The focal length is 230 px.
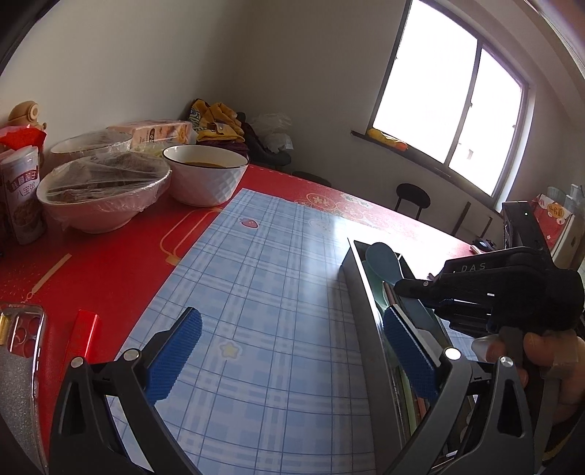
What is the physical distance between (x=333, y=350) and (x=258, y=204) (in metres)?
0.29

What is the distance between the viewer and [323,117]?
3.732ft

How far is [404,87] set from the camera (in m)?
1.09

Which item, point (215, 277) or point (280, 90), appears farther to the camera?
point (280, 90)

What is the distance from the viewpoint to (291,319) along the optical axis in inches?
8.06

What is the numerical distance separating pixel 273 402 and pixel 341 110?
1349 mm

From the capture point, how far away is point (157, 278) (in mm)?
194

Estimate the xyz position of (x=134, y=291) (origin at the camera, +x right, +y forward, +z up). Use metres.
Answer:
(-0.146, 0.170, -0.045)

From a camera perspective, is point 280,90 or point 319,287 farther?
point 280,90

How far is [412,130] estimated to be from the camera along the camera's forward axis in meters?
1.23

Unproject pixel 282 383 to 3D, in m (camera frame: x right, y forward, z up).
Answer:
(-0.006, 0.147, -0.107)

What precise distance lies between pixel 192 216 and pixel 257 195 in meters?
0.16

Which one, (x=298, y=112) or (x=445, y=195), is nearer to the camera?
(x=298, y=112)

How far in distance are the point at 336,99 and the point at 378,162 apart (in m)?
0.45

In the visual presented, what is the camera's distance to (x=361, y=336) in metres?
0.20

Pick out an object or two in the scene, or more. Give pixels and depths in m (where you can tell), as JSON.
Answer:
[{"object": "tabletop", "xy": [109, 270], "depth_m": 0.175}, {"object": "blue checked mat", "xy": [277, 292], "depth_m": 0.231}, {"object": "bright window", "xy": [449, 109]}]

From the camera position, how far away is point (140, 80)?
41.3cm

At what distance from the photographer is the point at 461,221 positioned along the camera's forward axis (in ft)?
4.45
